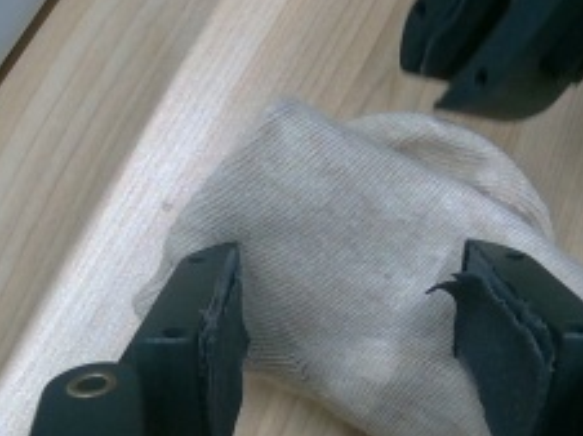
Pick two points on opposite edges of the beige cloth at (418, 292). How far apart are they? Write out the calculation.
Actual span: about 5.9 cm
Endpoints: (348, 422), (497, 150)
Span in the image = sqrt((497 - 348)^2 + (422 - 150)^2) = 310 px
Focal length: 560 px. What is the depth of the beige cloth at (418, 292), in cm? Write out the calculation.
Depth = focal length * actual span / span in the image = 560 * 5.9 / 310 = 10.7 cm
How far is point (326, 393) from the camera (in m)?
0.111
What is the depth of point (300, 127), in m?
0.095
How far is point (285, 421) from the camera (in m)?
0.125
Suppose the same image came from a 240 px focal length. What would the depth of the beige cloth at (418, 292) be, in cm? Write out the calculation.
Depth = focal length * actual span / span in the image = 240 * 5.9 / 310 = 4.6 cm
